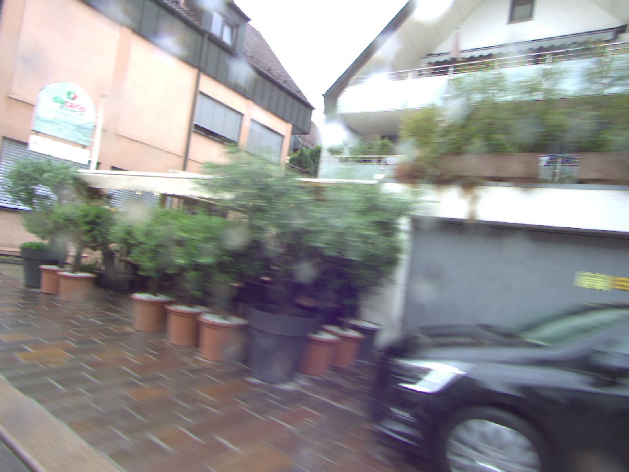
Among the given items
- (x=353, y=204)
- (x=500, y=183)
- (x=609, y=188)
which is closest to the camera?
(x=353, y=204)

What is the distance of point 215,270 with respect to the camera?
417 centimetres

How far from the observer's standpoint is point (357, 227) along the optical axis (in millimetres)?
3591

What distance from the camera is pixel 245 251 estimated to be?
428cm

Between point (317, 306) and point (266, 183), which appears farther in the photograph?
point (317, 306)

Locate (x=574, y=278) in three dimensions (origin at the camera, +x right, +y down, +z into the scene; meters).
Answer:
(3.42, 0.54, 5.03)

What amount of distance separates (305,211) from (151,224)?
7.06 ft

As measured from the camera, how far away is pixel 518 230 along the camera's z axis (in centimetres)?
546

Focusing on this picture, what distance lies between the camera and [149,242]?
186 inches

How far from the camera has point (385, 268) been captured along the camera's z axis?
5.18 m

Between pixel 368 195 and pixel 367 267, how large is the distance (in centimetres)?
112

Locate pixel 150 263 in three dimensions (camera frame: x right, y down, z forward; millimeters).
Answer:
(-2092, 335, 4974)

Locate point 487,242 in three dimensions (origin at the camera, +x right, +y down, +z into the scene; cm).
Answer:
(256, 10, 568)

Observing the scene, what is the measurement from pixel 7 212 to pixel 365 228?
35.0ft

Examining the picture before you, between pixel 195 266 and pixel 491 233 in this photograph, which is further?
pixel 491 233

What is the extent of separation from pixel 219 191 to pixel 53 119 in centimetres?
651

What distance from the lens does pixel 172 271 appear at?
4.62 m

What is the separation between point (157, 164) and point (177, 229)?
9964 mm

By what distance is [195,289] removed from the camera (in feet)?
16.6

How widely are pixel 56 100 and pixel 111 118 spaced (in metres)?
4.53

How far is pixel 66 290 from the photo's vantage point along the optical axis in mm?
6672

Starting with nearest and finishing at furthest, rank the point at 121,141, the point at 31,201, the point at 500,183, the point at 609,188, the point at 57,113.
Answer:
the point at 609,188 → the point at 500,183 → the point at 31,201 → the point at 57,113 → the point at 121,141

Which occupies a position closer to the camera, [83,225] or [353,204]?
[353,204]
